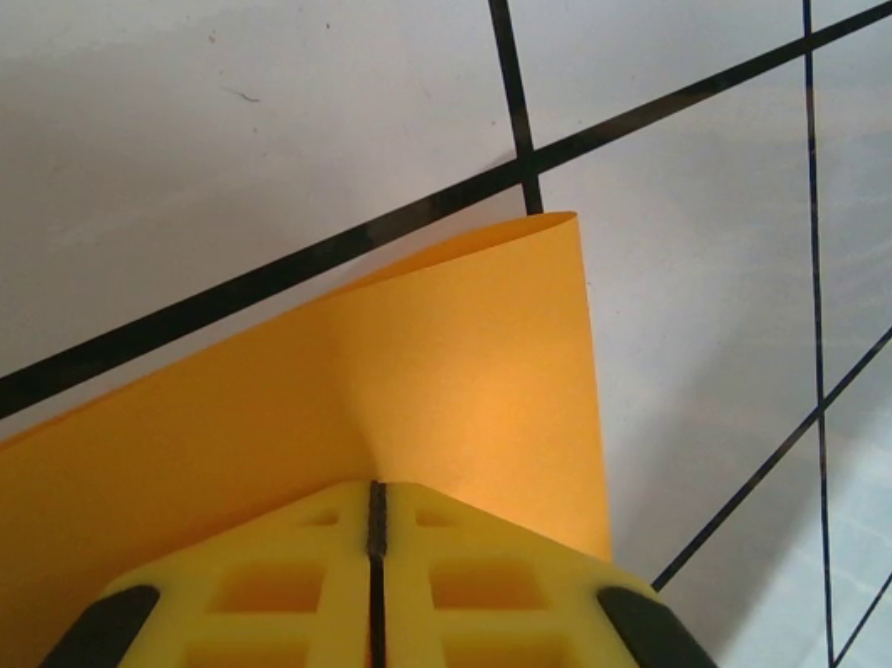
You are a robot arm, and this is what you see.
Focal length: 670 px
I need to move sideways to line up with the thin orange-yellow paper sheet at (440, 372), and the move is nine millimetres right.
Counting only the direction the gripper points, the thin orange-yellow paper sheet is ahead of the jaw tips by eleven millimetres.
